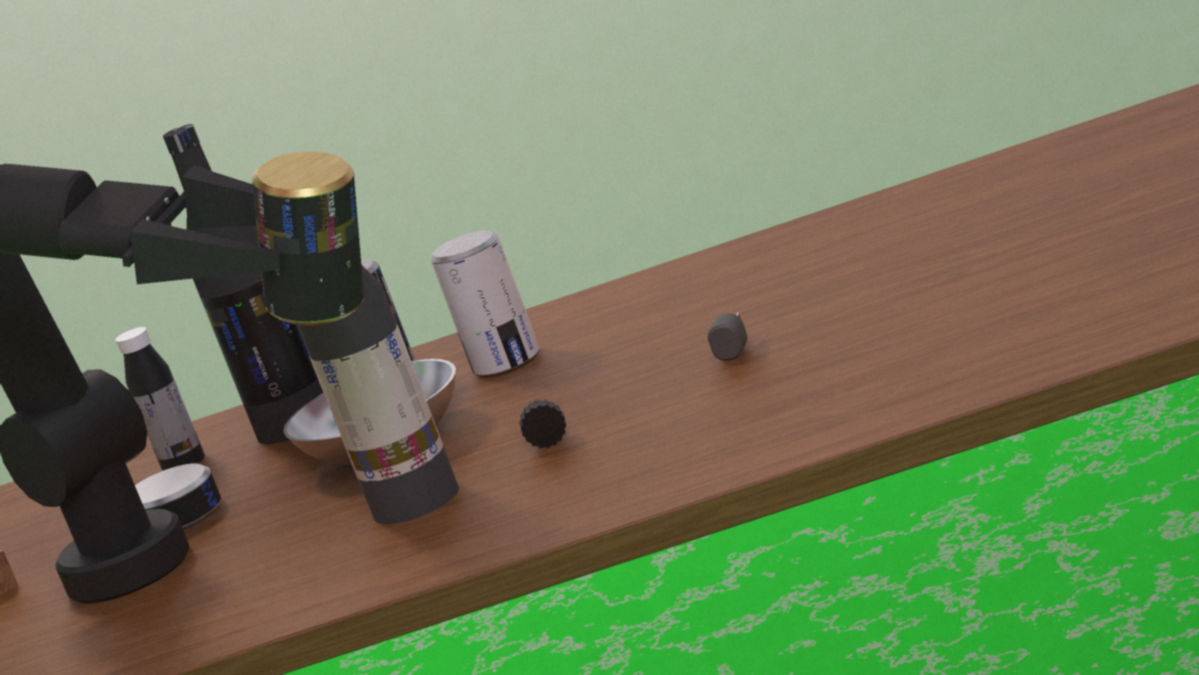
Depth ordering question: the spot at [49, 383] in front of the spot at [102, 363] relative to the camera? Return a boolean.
true
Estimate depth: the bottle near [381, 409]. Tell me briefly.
Roughly 247cm from the viewpoint.
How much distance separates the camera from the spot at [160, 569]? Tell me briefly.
Around 257cm.
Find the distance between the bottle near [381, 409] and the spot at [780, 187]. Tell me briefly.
approx 242cm
